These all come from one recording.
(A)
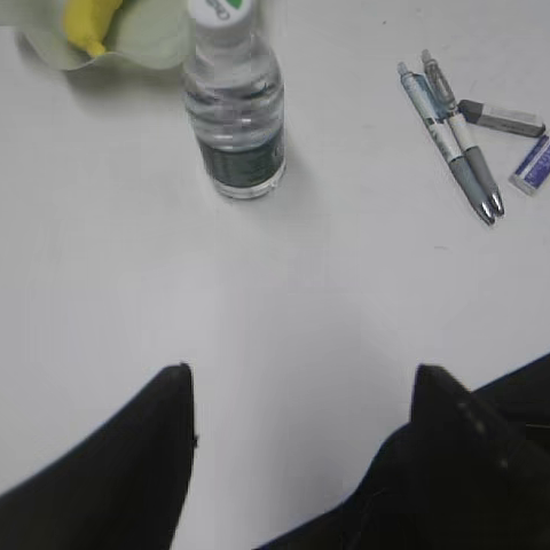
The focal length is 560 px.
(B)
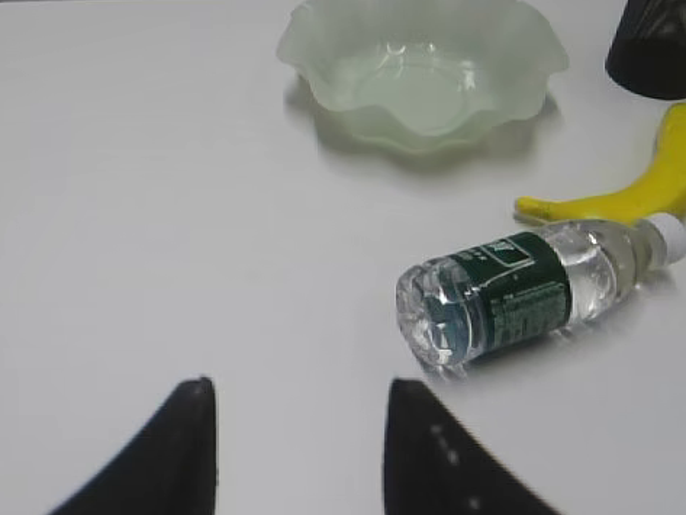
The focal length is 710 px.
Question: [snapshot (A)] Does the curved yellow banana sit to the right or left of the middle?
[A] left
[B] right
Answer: A

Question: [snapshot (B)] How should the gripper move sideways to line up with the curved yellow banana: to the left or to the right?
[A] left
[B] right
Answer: B

